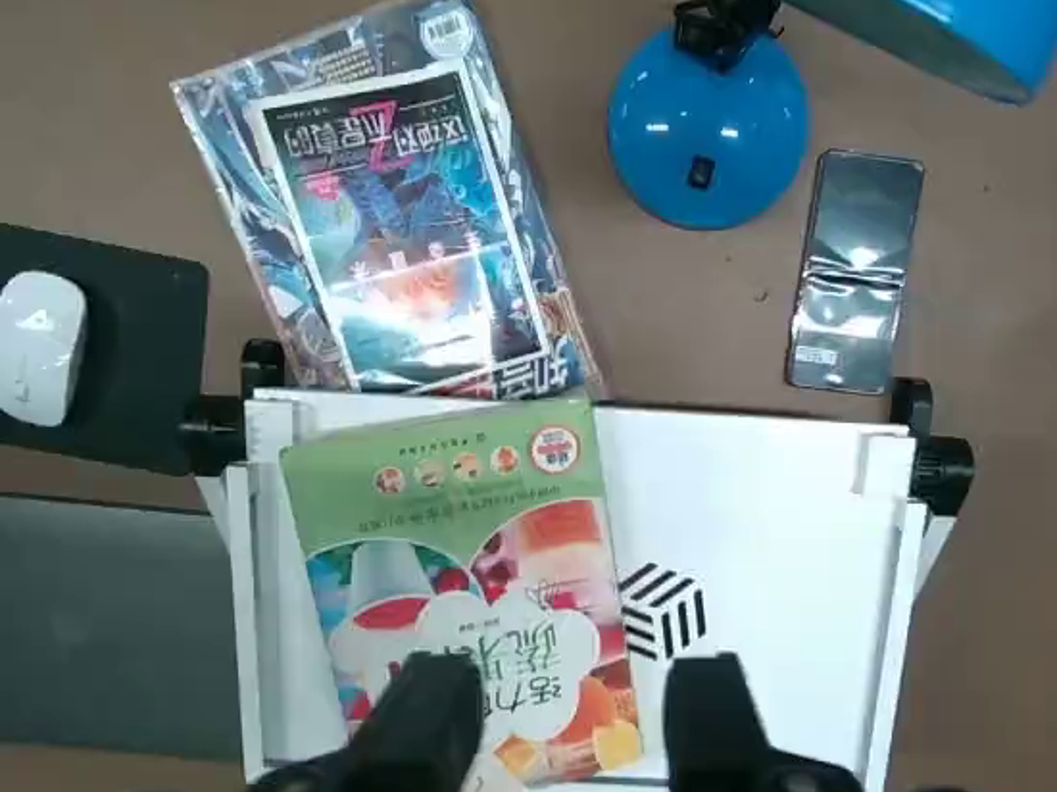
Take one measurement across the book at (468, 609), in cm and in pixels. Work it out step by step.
Real span: about 16.8 cm
Endpoints: (324, 633), (616, 585)
Span in pixels = sqrt((616 - 324)^2 + (633 - 585)^2) = 296 px
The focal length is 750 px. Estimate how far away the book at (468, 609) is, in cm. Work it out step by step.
Depth = focal length * real span / span in pixels = 750 * 16.8 / 296 = 42.6 cm
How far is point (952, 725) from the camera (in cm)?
61.3
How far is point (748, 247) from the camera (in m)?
0.540
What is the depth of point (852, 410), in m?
0.561
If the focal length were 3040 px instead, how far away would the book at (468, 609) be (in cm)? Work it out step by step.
Depth = focal length * real span / span in pixels = 3040 * 16.8 / 296 = 172.5 cm
